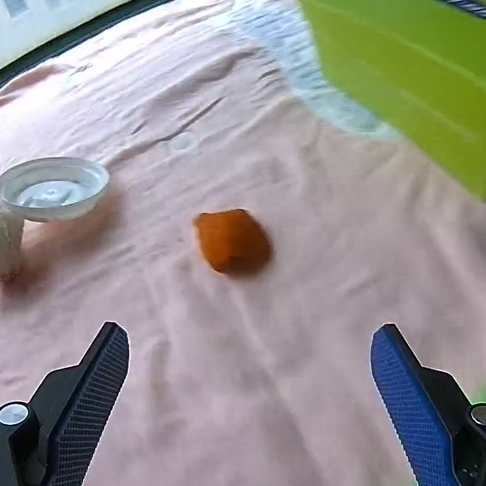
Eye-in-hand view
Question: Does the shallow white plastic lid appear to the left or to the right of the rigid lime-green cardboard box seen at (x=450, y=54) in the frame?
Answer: left

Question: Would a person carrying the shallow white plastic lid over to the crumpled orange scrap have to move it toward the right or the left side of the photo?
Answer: right

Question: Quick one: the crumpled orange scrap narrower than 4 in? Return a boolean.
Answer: True

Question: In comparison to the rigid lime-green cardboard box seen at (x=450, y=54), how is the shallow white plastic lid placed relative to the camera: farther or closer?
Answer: farther

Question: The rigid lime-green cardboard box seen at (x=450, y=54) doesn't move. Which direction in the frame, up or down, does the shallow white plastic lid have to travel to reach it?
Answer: up

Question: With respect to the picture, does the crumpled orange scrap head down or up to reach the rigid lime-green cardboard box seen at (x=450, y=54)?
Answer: up

